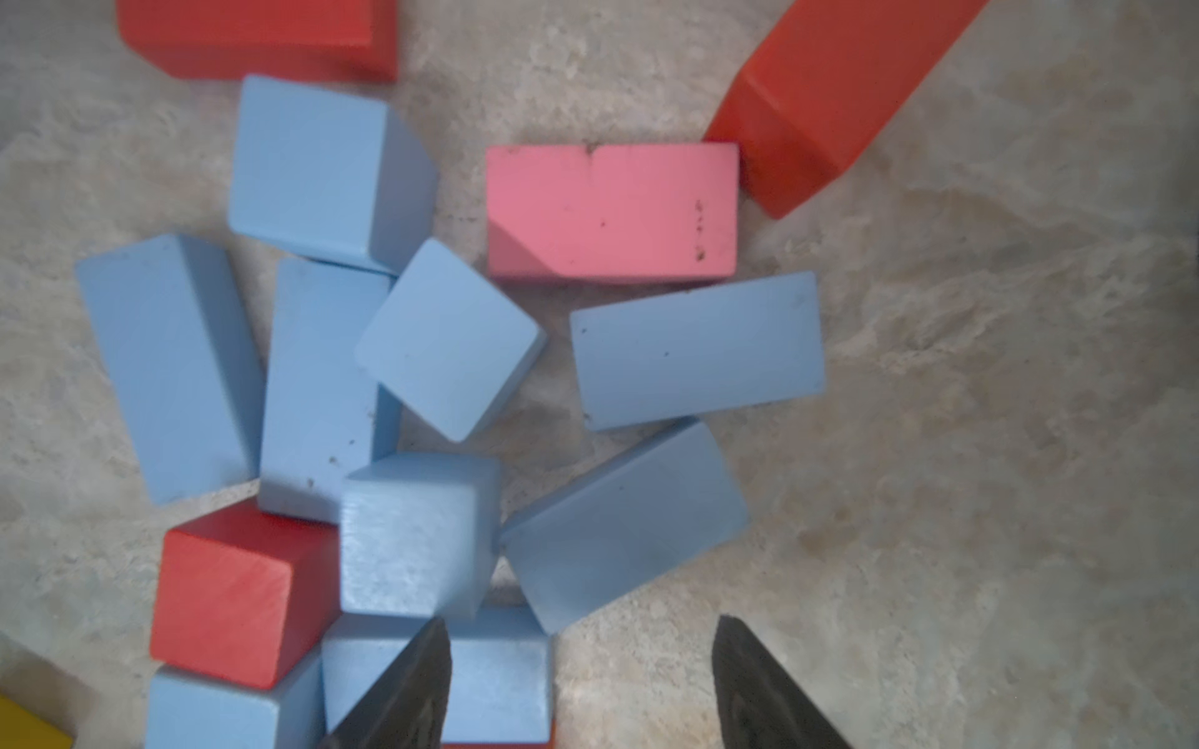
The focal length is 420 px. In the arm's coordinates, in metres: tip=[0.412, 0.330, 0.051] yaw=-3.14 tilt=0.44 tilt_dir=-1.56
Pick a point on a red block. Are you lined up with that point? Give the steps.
Red block: pixel (247, 602)
Going straight down, the gripper lands at: (584, 598)
Error right in the image ≈ -0.080 m
Error up in the image ≈ 0.004 m
Image right, in the arm's axes = (cos(yaw), sin(yaw)) = (cos(-3.14), sin(-3.14)) = (-1.000, -0.002)
Image up, in the arm's axes = (-sin(yaw), cos(yaw)) = (0.002, -1.000)
Move = error right × image right + error up × image up = -0.080 × (-1.000, -0.002) + 0.004 × (0.002, -1.000) = (0.080, -0.004) m
Goal = tip + move = (0.412, 0.330) + (0.080, -0.004) = (0.492, 0.326) m
Length of the move = √(0.080² + (-0.004)²) = 0.080 m
Lined up (within 0.02 m)? 0.080 ≥ 0.02, so no
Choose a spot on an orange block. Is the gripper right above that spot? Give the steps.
Orange block: pixel (301, 40)
Going straight down, the gripper lands at: (584, 598)
Error right in the image ≈ -0.070 m
Error up in the image ≈ 0.130 m
Image right, in the arm's axes = (cos(yaw), sin(yaw)) = (cos(-3.14), sin(-3.14)) = (-1.000, -0.002)
Image up, in the arm's axes = (-sin(yaw), cos(yaw)) = (0.002, -1.000)
Move = error right × image right + error up × image up = -0.070 × (-1.000, -0.002) + 0.130 × (0.002, -1.000) = (0.070, -0.130) m
Goal = tip + move = (0.412, 0.330) + (0.070, -0.130) = (0.482, 0.200) m
Length of the move = √(0.070² + (-0.130)²) = 0.148 m
Lined up (within 0.02 m)? 0.148 ≥ 0.02, so no
